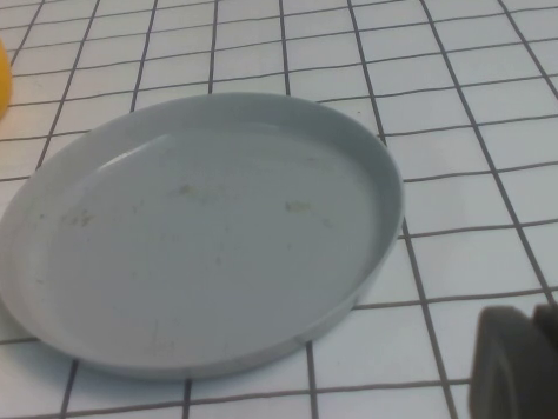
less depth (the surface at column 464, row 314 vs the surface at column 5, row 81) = The surface at column 464, row 314
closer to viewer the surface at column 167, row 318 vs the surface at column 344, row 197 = The surface at column 167, row 318
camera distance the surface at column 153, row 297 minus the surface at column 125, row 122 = -0.09 meters
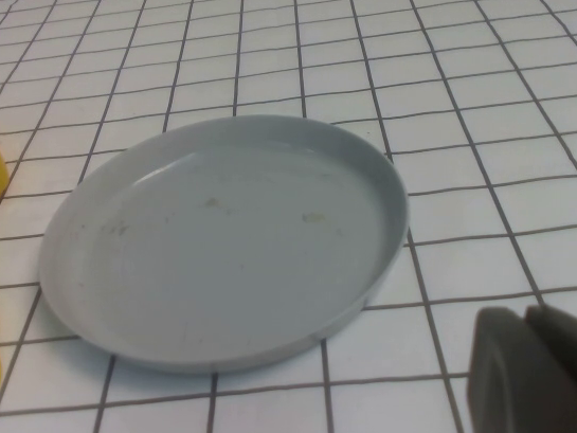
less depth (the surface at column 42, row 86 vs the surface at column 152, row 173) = The surface at column 152, row 173
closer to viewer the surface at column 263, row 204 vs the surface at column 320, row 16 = The surface at column 263, row 204
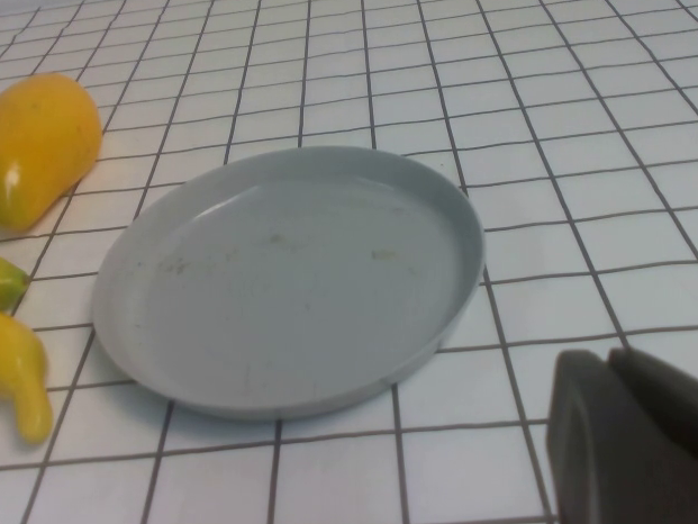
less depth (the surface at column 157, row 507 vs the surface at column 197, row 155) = The surface at column 157, row 507
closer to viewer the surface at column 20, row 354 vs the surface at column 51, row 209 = The surface at column 20, row 354
